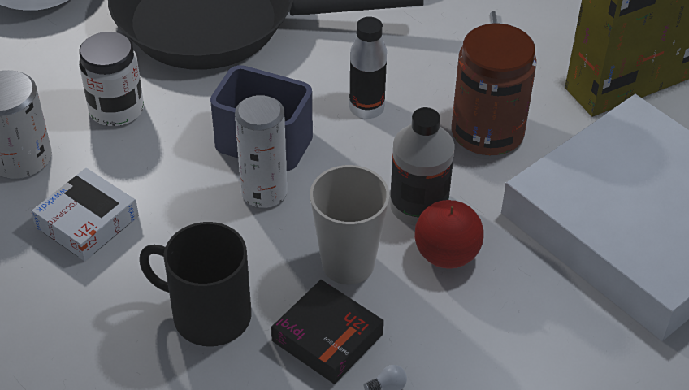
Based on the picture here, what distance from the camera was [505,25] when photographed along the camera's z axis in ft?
4.634

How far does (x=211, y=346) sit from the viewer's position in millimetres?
1279

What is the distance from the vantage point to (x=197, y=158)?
1.459 meters

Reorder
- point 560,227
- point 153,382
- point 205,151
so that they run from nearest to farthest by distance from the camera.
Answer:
point 153,382 < point 560,227 < point 205,151

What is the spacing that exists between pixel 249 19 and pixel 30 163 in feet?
1.207

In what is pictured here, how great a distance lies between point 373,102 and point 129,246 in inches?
13.48

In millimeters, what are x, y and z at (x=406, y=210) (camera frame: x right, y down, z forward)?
(69, 17, 1378)

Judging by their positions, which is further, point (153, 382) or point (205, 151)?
point (205, 151)

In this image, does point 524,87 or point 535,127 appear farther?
point 535,127

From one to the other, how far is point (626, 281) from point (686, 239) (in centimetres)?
8.8

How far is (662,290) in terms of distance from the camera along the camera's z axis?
126.8 centimetres

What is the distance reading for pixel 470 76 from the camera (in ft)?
4.540

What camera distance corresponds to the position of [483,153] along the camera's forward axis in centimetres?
145.8

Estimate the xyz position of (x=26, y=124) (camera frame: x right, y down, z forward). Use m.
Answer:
(-0.355, -0.079, 1.378)

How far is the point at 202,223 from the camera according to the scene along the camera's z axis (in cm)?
125.7

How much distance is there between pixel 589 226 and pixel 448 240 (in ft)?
0.512

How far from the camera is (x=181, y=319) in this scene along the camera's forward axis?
1.261 m
